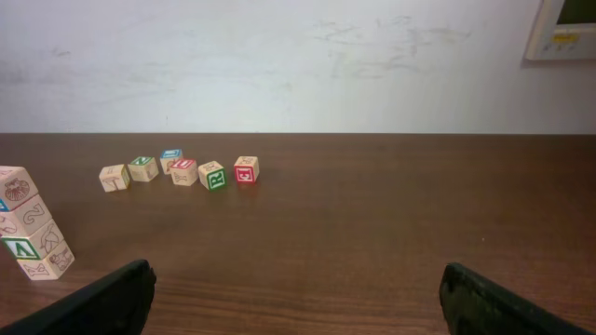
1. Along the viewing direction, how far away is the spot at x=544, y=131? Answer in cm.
59.8 cm.
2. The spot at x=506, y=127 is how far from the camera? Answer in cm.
60.1 cm.
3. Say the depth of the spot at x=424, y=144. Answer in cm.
56.7 cm.
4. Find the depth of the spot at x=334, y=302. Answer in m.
0.277 m.
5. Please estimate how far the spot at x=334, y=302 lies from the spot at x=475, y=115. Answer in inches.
19.9 in.
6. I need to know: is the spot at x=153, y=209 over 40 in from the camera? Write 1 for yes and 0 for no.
0
